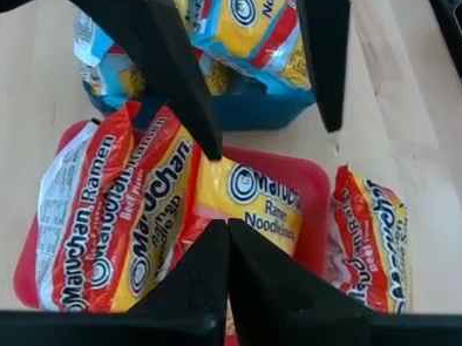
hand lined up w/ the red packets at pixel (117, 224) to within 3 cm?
no

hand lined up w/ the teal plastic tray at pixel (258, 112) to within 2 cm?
no

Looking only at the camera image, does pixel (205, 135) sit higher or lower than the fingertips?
In the camera image, pixel (205, 135) appears higher than the fingertips.

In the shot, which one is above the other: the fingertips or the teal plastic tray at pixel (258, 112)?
The teal plastic tray at pixel (258, 112) appears above the fingertips in the shot.

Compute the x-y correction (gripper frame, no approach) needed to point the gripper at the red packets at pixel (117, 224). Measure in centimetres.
You'd move 4.7 cm left and 4.0 cm down.

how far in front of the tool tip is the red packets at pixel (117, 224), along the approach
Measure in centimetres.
Still 7.8 cm.

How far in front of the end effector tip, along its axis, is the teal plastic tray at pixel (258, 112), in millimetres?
Approximately 206 mm.

